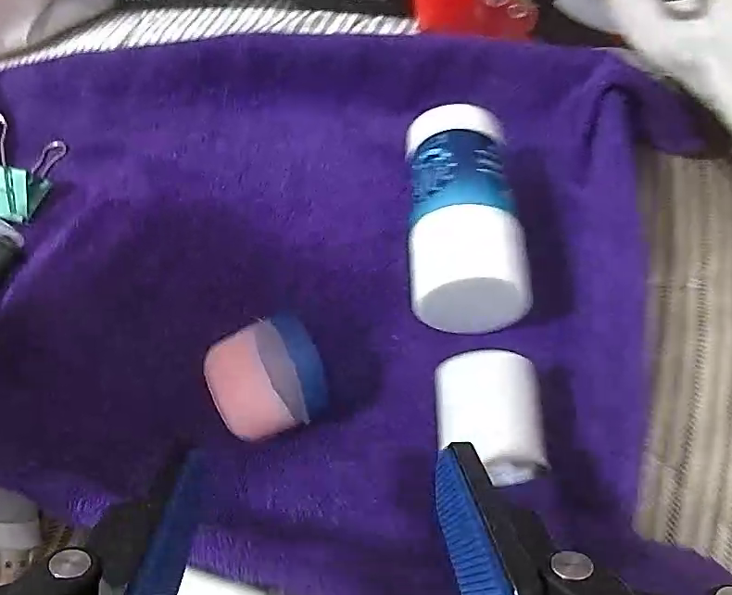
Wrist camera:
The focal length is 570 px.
What's the distance from my viewpoint to the point at <68, 527>?
=> about 17.0 centimetres
Now determine: the point at <473, 6> or the point at <661, 325>, which is farther from the camera?
=> the point at <473, 6>
Camera-to-point at <56, 126> range?
=> about 27.2 centimetres
If I'm looking through this camera, how far away is the point at <419, 305>?
=> about 17.3 centimetres
